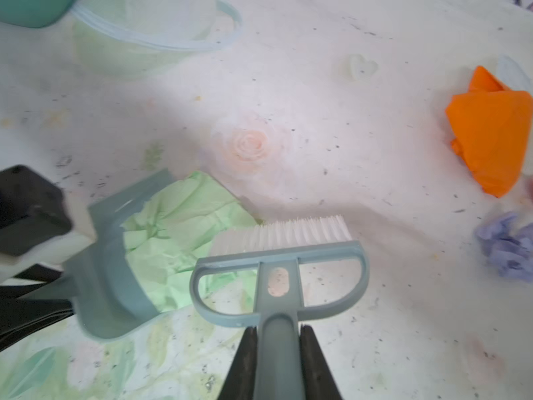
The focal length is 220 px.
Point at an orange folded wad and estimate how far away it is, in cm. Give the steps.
Location: (491, 131)
Edges: (468, 168), (512, 90)
Size in pixels = √((512 - 468)² + (168 - 90)²) = 90 px
Actual size ≈ 8.5 cm
Depth = focal length · actual size / size in pixels = 220 · 8.5 / 90 = 20.8 cm
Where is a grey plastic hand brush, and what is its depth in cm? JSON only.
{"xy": [278, 263], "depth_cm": 11.7}
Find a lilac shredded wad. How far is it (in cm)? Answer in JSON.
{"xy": [512, 245], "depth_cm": 18.7}
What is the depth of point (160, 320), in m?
0.212
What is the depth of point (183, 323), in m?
0.210
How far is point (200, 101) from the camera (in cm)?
26.5
